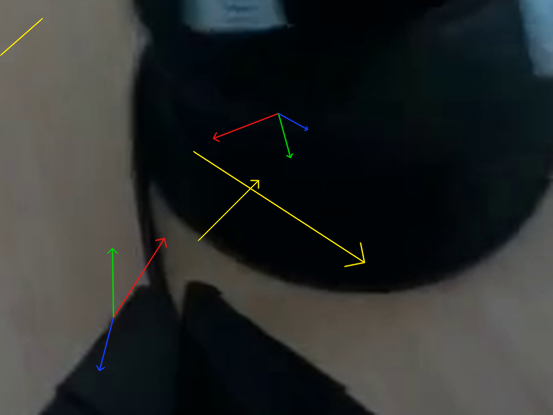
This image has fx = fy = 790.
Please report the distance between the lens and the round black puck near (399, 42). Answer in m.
Close to 0.101 m.
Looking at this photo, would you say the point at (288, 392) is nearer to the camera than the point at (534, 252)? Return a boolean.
true
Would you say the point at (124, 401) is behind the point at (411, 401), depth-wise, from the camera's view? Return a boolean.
false
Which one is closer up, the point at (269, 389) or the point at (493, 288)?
The point at (269, 389) is closest.
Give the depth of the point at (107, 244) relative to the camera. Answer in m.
Around 0.116 m.
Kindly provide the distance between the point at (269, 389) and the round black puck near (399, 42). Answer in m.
Close to 0.047 m.
